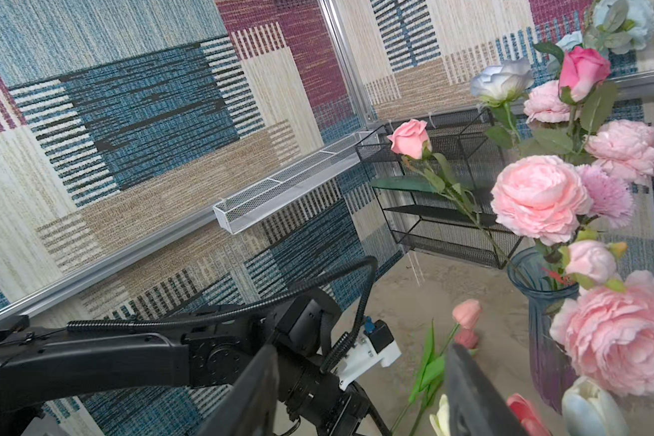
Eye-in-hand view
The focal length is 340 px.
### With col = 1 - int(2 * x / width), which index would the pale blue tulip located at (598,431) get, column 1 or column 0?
Column 0.

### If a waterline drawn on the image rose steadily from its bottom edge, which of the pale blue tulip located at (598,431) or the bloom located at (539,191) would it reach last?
The bloom.

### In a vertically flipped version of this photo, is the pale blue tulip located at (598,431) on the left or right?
Right.

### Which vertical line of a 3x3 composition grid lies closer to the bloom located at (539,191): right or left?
Right.

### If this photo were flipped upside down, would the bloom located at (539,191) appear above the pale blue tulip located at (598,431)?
No.

